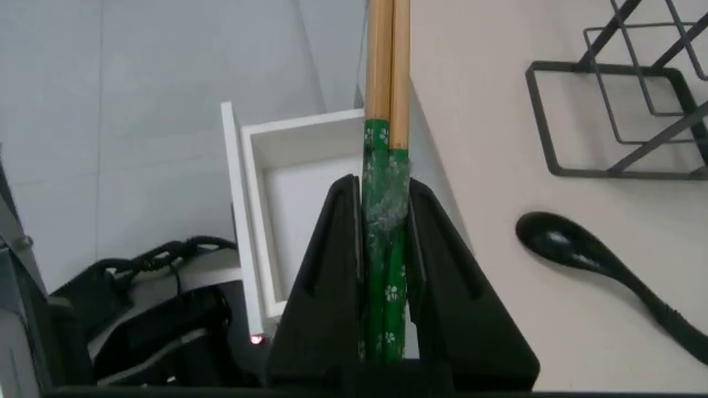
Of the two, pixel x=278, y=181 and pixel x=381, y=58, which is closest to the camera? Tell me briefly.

Should be pixel x=381, y=58.

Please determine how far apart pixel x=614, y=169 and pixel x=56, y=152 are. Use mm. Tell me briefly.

The distance is about 1472mm.

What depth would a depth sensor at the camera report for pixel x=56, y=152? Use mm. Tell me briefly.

Pixel x=56, y=152 sits about 1172mm away.

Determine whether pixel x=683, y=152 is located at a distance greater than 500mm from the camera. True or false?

false

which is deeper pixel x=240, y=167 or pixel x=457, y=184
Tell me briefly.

Pixel x=240, y=167 is the more distant one.

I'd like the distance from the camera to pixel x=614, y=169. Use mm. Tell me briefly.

Estimated at 314mm.

